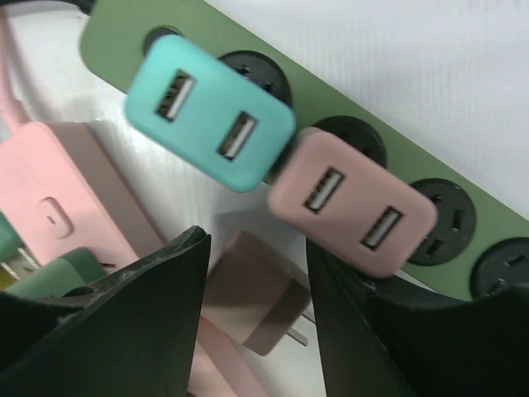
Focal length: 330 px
Input: Please report the distance between the fingertips and the teal plug seen at 188,101. Answer in cm.
Output: Around 8.4 cm.
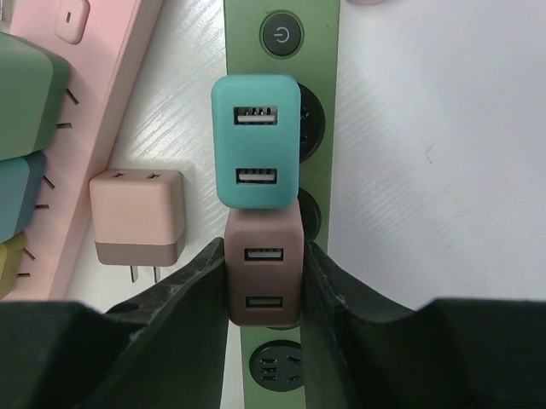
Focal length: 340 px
Input: Please report the distance between the fingertips and the teal plug seen at 254,106. Answer in cm.
Output: Around 7.1 cm.
